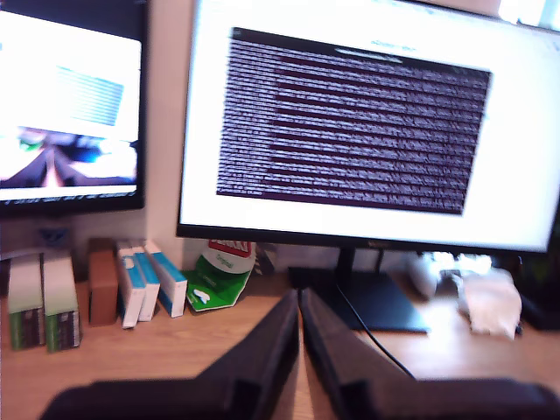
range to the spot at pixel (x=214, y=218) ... 50.2 centimeters
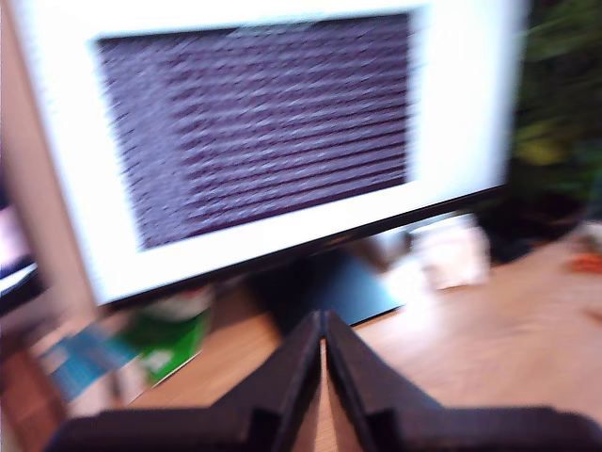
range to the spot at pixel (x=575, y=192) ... 76.2 centimeters
